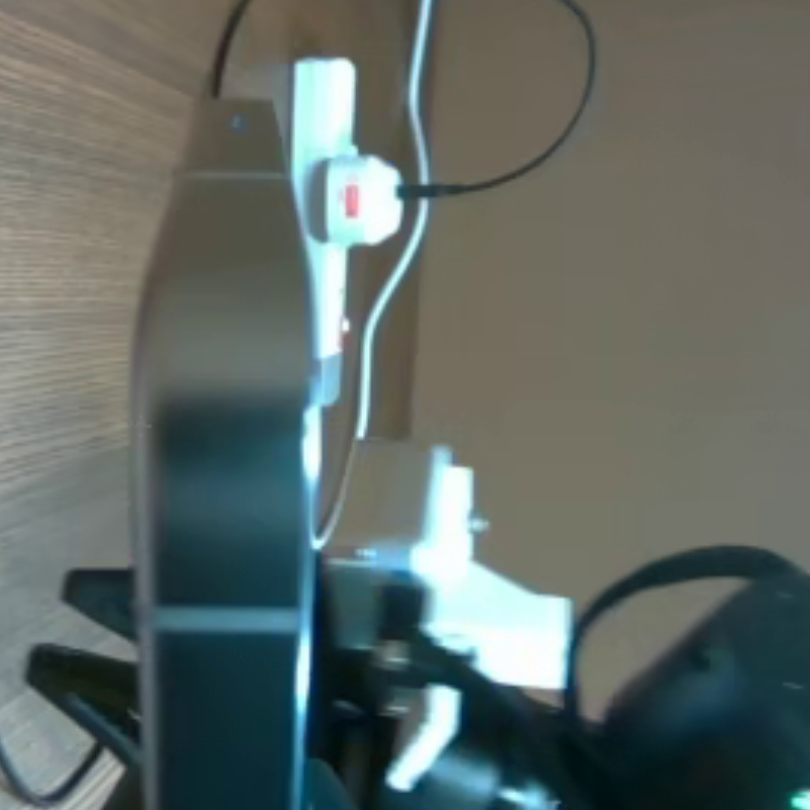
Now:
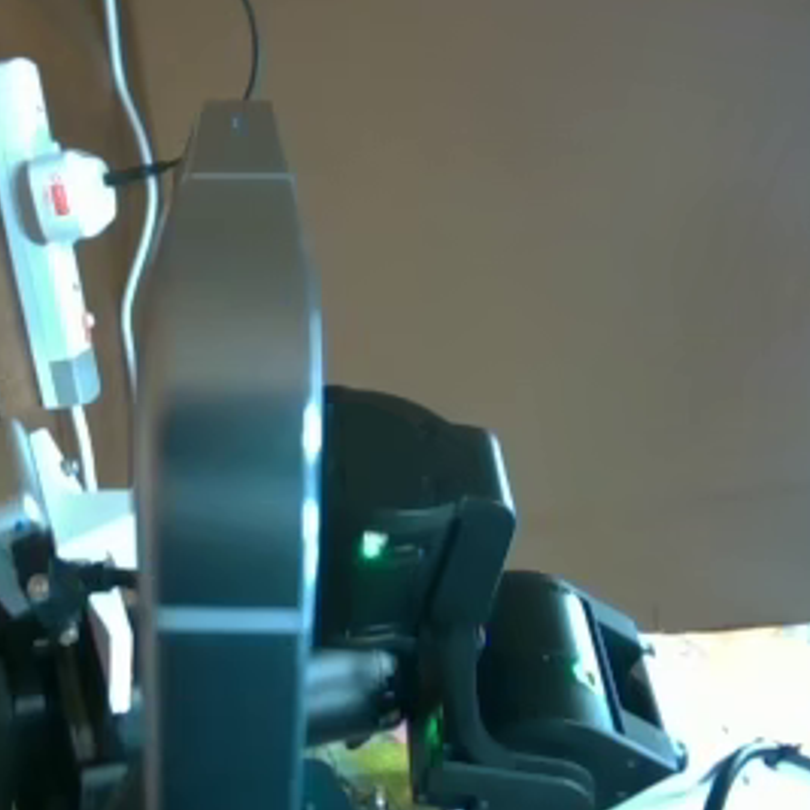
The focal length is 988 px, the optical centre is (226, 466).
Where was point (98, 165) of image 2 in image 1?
[394, 176]
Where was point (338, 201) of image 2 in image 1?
[601, 261]
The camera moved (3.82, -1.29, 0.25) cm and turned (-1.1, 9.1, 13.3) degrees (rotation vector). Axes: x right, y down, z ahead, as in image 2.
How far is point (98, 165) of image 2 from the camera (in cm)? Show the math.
In image 1: (394, 176)
Lens distortion: small
Without the rotation = (394, 176) rotated by (1.1, -9.1, -13.3) degrees = (165, 145)
Shift in x = 165 − 98 = 67 px
Pixels from centre = 165 − 226 = -61 px
Depth = (focal length × move right − pixels from centre × move ahead) / shift = (988 × 3.82 − (-61) × 0.25) / 67 = (3774.16 − (-15.25)) / 67 = 3789.41 / 67 = 56.6 cm
